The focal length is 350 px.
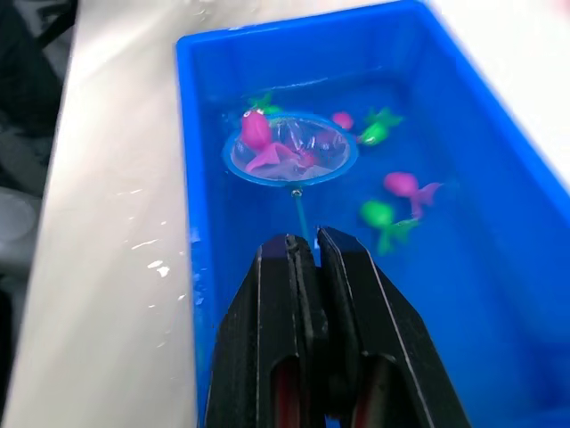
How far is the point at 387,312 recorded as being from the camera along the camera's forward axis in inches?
2.45

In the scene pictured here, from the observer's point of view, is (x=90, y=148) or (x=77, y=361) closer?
(x=77, y=361)

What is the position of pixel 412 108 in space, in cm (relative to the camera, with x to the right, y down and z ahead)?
(10.3, -8.3, 28.0)

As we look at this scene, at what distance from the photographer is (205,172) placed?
0.691ft

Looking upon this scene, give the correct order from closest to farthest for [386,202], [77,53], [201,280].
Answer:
[201,280]
[386,202]
[77,53]

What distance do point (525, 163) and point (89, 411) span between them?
11.12 inches

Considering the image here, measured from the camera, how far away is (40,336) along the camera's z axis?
22.5 centimetres

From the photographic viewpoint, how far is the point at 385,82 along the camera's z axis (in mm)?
298

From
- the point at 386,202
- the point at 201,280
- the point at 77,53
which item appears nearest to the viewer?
the point at 201,280

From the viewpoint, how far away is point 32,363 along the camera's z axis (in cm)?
21.7

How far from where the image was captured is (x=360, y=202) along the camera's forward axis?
0.776 ft

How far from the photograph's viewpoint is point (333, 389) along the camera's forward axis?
2.38 inches

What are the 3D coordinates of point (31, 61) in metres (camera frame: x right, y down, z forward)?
(-0.598, -0.352, 0.815)

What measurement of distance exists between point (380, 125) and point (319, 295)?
0.737ft

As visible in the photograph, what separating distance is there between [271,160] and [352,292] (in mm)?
146

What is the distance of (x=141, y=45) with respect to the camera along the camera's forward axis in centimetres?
38.2

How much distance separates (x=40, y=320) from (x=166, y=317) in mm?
86

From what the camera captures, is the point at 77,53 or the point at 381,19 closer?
the point at 381,19

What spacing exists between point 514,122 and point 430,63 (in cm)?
8.7

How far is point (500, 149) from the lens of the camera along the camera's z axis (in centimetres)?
20.2

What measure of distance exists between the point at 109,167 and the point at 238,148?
0.15 meters

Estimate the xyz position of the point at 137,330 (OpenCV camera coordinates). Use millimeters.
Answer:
(-95, 77, 224)

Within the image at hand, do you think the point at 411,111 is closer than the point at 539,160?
No
